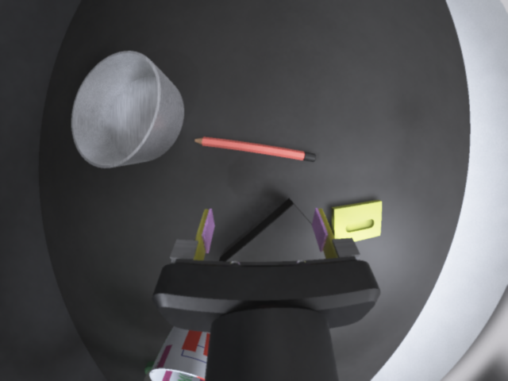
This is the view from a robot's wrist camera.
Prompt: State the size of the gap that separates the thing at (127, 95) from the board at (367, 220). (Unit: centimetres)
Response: 18.7

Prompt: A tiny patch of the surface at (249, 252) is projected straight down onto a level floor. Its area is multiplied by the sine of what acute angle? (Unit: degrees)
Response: 90

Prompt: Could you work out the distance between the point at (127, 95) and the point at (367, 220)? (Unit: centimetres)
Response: 32.5

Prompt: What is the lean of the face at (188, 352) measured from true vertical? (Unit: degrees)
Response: 1

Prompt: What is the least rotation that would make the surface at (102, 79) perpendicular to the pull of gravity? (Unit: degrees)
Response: 88

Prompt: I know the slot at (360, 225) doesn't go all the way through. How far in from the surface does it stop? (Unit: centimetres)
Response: 0.6

